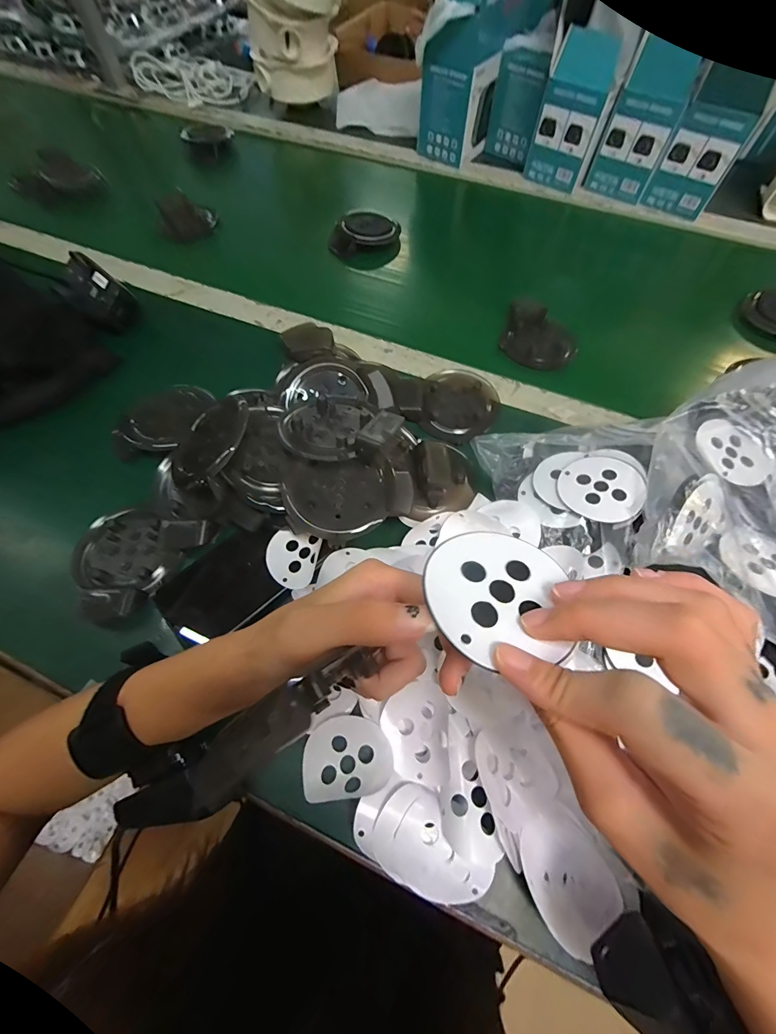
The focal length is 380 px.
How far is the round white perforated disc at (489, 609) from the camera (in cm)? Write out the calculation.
Edges: (422, 579), (568, 579)
Actual span: about 5.9 cm
Span in the image = 568 - 422 = 146 px
Distance from the camera = focal length * actual span / span in the image = 380 * 5.9 / 146 = 15.4 cm
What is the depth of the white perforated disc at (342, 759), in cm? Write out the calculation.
Edges: (302, 760), (393, 760)
Actual span: about 6.0 cm
Span in the image = 393 - 302 = 91 px
Distance from the camera = focal length * actual span / span in the image = 380 * 6.0 / 91 = 25.1 cm
